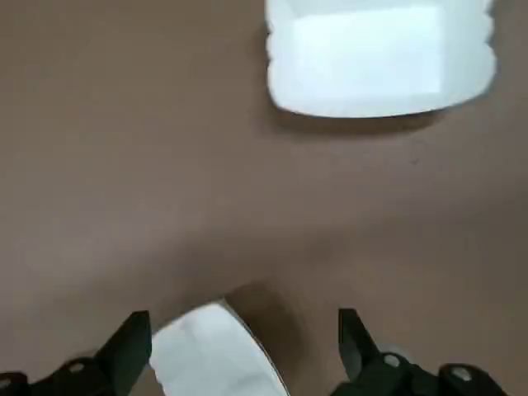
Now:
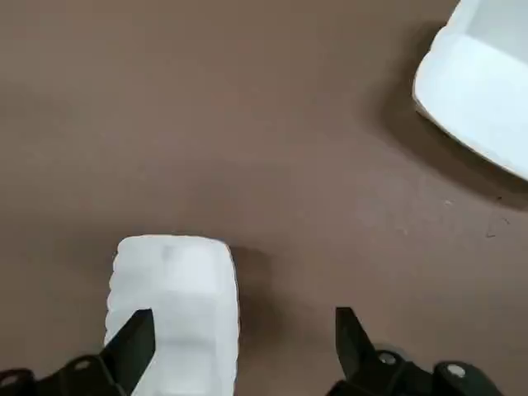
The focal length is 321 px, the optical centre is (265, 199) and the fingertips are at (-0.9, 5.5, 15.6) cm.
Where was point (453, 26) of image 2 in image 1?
[280, 20]
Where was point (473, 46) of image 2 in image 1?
[308, 23]
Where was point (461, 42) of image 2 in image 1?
[296, 27]
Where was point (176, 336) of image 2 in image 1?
[232, 383]
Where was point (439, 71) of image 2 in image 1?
[292, 68]
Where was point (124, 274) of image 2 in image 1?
[164, 364]
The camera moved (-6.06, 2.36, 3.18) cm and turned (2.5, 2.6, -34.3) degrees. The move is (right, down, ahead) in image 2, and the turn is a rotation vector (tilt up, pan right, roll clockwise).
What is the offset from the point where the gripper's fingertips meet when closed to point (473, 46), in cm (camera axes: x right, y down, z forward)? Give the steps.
Same point in image 1: (308, 23)
Lens distortion: small
Corrected for the turn = (308, 23) rotated by (-2.5, -2.6, 34.3) degrees = (378, 90)
Shift in x = 378 - 473 = -95 px
Pixels from centre = 378 - 265 = 113 px
Depth = (focal length * move right - pixels from centre * move ahead) / shift = (321 * (-6.06) - 113 * 3.18) / (-95) = (-1945.26 - 359.34) / (-95) = -2304.6 / (-95) = 24.3 cm
Right of the camera ~ 16.0 cm
Down from the camera ~ -11.7 cm
Offset = (right, down, depth) - fingertips = (16.0, -11.7, 24.3) - (-0.9, 5.5, 15.6) = (16.9, -17.2, 8.7) cm
Would the fingertips close on that exact spot? no
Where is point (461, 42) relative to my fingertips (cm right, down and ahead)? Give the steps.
Same point in image 1: (296, 27)
Lens distortion: small
Corrected for the turn = (296, 27) rotated by (-2.5, -2.6, 34.3) degrees = (366, 87)
Shift in x = 366 - 461 = -95 px
Pixels from centre = 366 - 265 = 101 px
Depth = (focal length * move right - pixels from centre * move ahead) / shift = (321 * (-6.06) - 101 * 3.18) / (-95) = (-1945.26 - 321.18) / (-95) = -2266.44 / (-95) = 23.9 cm
Right of the camera ~ 14.8 cm
Down from the camera ~ -11.9 cm
Offset = (right, down, depth) - fingertips = (14.8, -11.9, 23.9) - (-0.9, 5.5, 15.6) = (15.7, -17.4, 8.3) cm
Would the fingertips close on that exact spot? no
